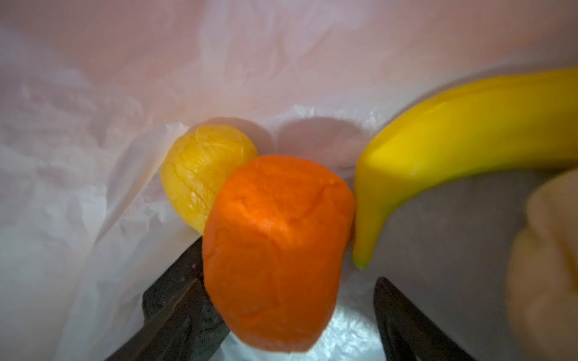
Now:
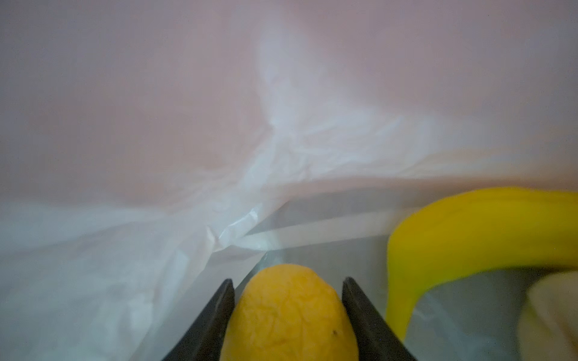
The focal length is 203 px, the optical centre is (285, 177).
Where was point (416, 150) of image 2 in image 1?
[395, 63]
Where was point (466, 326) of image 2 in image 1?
[431, 245]
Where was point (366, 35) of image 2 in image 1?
out of view
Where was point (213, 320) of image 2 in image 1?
on the gripper
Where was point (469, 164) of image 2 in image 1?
[454, 69]
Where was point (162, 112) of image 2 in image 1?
[164, 64]
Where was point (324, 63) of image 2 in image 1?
out of view
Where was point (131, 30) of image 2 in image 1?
out of view
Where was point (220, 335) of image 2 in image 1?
on the gripper
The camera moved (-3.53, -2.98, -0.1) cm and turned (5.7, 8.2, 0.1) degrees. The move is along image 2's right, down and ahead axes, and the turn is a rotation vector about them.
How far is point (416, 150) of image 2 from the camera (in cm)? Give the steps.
In image 1: (395, 63)
Lens distortion: small, but non-square pixels can throw off triangulation
Depth by eye ≈ 11.8 cm
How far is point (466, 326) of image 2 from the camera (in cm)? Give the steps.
In image 1: (431, 245)
Lens distortion: small, but non-square pixels can throw off triangulation
Depth by eye ≈ 9.9 cm
